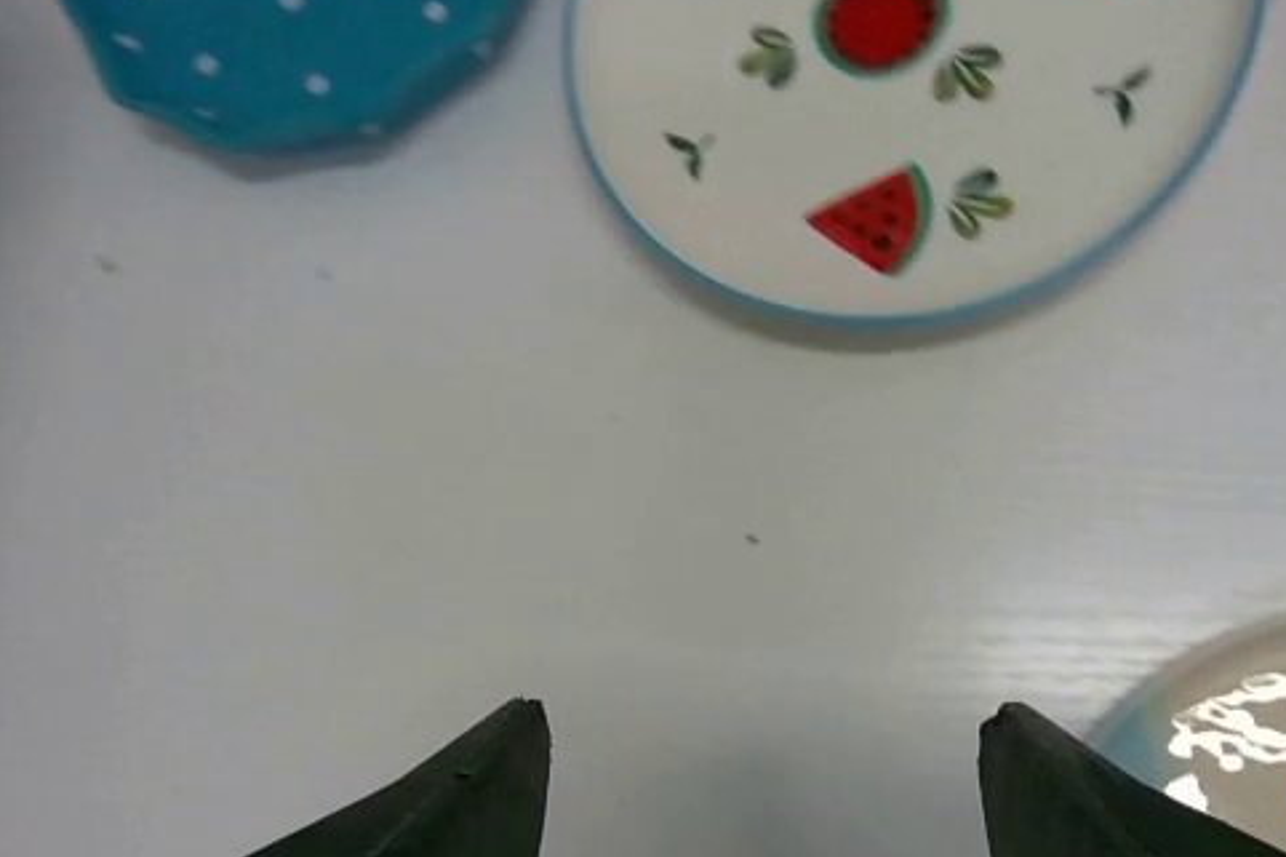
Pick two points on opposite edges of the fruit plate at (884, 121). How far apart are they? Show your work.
Real span ≈ 19.2 cm
Edges: (577, 121), (1223, 121)
Span in pixels = 1223 - 577 = 646 px
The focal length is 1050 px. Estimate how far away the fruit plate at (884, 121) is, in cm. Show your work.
Distance = focal length × real span / span in pixels = 1050 × 19.2 / 646 = 31.2 cm
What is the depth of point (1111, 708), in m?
0.281
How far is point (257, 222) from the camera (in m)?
0.368
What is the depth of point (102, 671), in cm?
35.2
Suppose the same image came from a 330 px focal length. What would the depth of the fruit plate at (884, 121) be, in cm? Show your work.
Distance = focal length × real span / span in pixels = 330 × 19.2 / 646 = 9.8 cm
